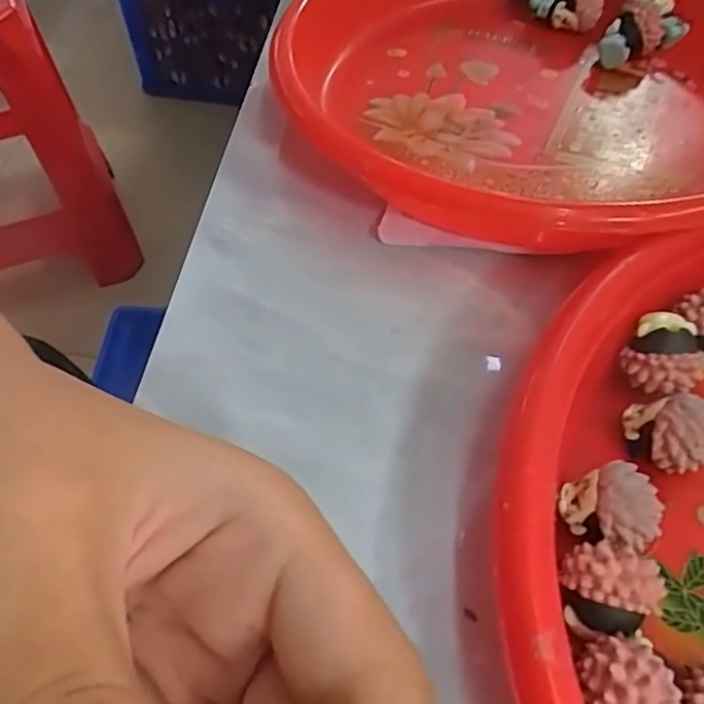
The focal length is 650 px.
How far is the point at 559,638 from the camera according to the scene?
118 millimetres

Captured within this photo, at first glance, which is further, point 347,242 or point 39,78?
point 39,78

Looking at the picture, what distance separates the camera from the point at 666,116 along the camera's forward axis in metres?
0.25

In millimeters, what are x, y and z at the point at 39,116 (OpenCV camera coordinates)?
(-502, -378, 1033)

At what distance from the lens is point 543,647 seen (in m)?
0.12

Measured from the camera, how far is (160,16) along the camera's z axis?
1.55 meters

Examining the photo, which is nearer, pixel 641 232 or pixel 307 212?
pixel 641 232

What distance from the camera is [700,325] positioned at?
176 millimetres

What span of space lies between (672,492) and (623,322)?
4.5 cm

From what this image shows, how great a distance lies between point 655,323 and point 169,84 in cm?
178.5

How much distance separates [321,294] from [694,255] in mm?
107

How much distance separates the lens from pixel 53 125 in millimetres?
1067

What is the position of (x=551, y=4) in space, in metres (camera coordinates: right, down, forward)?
(0.087, -0.152, 0.286)

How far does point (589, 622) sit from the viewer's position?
13.6 centimetres

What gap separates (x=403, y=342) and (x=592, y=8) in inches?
7.44

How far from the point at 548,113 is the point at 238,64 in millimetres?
1566

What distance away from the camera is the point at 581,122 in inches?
9.81

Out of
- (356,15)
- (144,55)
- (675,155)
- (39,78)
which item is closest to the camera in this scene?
(675,155)

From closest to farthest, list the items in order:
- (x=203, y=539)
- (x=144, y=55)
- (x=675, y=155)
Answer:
(x=203, y=539) < (x=675, y=155) < (x=144, y=55)

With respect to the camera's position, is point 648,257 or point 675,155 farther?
point 675,155

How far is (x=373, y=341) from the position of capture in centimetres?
19.1

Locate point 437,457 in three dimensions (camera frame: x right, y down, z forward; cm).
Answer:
(2.3, 2.8, 17.2)

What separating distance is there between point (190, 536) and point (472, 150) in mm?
184
